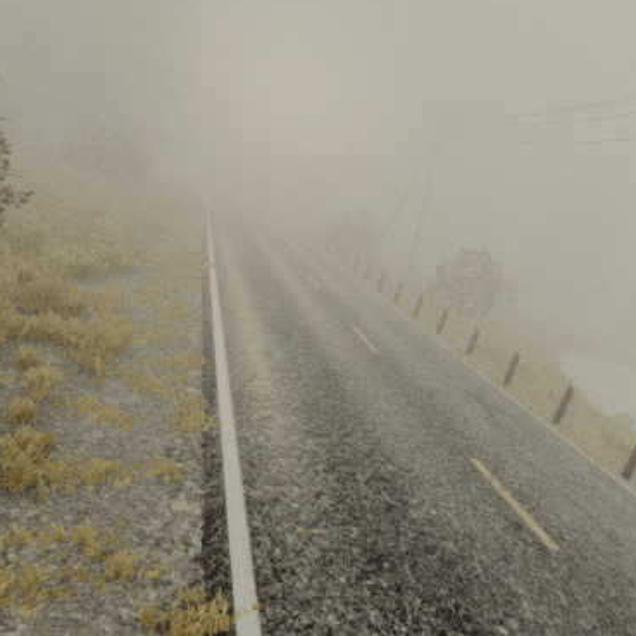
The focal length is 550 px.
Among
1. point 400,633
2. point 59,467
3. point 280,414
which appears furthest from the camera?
point 280,414

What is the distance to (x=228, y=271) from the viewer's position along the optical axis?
1785cm

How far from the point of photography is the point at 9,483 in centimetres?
498

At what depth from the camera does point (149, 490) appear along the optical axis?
5.51 meters

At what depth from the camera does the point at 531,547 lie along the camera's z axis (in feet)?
18.8

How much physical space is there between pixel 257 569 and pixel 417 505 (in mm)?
2275

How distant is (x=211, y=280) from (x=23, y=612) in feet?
40.9

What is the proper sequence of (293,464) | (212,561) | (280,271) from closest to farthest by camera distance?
(212,561)
(293,464)
(280,271)

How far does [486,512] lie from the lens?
6294 millimetres

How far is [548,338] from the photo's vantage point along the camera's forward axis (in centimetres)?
2992

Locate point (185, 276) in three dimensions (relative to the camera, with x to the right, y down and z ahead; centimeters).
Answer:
(-332, -98, 1540)

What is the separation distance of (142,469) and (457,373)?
953cm

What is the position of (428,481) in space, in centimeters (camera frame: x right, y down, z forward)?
(142, 210, 673)

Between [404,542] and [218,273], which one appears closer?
[404,542]

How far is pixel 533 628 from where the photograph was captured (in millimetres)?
4351

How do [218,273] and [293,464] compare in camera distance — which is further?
[218,273]

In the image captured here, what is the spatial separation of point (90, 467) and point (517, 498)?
16.8ft

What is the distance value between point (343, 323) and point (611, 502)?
8.61 metres

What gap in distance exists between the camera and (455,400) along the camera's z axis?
35.8 feet

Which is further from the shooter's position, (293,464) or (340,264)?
(340,264)

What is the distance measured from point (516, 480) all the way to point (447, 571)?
316 cm
